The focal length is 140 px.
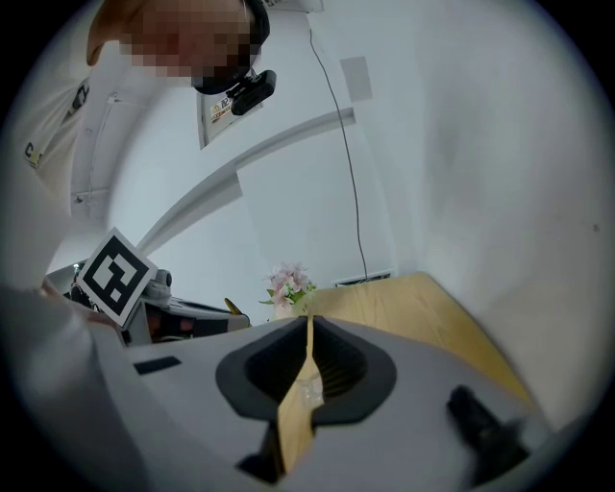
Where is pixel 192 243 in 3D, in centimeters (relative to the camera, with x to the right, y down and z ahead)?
(-102.8, -1.7, 108.7)

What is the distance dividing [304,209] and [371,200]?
320 mm

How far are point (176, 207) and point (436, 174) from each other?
1.533 meters

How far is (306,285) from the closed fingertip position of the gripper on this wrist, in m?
0.339

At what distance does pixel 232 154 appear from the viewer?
2.117ft

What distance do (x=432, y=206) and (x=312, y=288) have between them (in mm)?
467

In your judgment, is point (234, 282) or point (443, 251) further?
point (234, 282)

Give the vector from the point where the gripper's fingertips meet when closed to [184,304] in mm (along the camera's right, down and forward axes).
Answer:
(-144, 18, 31)

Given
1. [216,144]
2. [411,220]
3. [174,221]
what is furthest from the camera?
[174,221]

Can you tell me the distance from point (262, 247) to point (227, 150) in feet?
1.907

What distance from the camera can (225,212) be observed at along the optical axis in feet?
3.006

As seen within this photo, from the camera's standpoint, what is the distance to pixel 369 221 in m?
0.642

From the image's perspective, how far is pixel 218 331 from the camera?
0.448 ft

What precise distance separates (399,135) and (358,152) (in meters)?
0.201

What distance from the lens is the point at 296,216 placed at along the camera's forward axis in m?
0.713

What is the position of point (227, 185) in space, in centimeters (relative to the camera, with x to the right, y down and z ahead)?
(-54.7, -40.2, 86.2)

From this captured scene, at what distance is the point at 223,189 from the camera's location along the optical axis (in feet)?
2.874

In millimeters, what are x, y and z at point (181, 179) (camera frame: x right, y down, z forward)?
(-899, -469, 773)

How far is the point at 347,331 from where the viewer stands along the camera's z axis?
7.9 centimetres

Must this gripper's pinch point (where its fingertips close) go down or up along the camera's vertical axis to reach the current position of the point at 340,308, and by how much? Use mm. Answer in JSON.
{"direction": "down", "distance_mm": 162}

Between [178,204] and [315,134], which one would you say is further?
[178,204]

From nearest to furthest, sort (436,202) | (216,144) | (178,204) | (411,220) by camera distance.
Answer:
1. (436,202)
2. (411,220)
3. (216,144)
4. (178,204)

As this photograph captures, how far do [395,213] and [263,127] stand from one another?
73.8 centimetres

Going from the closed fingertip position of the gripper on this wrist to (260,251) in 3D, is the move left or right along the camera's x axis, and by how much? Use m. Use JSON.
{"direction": "left", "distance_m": 0.267}

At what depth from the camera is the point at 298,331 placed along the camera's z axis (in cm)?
9.2

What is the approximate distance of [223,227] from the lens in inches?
37.43

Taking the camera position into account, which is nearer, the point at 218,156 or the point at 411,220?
the point at 411,220
